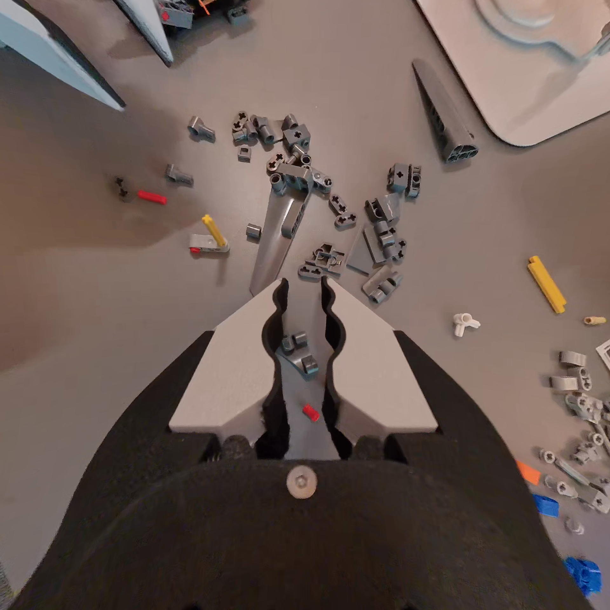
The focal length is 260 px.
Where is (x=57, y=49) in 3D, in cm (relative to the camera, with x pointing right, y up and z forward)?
(-8.6, 8.9, 9.0)

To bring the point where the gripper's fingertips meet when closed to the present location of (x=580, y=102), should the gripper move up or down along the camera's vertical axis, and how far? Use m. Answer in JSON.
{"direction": "up", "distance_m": 0.149}

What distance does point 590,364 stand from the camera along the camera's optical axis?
181 millimetres

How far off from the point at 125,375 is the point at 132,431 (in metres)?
0.104

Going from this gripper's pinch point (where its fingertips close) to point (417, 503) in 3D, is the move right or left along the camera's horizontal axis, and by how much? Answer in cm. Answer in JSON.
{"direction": "right", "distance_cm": 2.0}

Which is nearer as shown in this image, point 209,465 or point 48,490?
point 209,465

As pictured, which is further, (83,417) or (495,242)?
(495,242)

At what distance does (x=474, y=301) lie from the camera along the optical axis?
0.177 m

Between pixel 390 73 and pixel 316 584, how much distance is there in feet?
0.894

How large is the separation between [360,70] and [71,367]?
0.274 m

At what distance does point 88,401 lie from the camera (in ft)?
0.463

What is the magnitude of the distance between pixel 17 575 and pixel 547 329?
0.339 meters

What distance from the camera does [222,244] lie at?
152 mm

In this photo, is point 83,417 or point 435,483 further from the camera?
point 83,417

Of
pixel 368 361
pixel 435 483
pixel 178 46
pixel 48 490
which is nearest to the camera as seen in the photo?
pixel 435 483

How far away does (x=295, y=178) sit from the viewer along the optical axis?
0.158m

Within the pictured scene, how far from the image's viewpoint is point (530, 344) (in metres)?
0.178

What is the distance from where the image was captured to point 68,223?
0.496 ft

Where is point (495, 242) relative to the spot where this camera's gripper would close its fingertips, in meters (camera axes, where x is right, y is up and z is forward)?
(0.137, 0.030, 0.032)

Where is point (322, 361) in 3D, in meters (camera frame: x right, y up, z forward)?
(0.011, -0.035, 0.160)

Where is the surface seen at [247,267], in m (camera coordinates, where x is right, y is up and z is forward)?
(-0.037, 0.023, 0.161)

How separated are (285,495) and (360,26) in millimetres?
291

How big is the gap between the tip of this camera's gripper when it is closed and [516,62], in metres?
0.250

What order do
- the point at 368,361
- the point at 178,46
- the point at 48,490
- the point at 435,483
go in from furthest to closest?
the point at 178,46, the point at 48,490, the point at 368,361, the point at 435,483

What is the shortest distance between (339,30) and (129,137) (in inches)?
6.74

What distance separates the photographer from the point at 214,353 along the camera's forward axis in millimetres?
83

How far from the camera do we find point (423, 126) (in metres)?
0.190
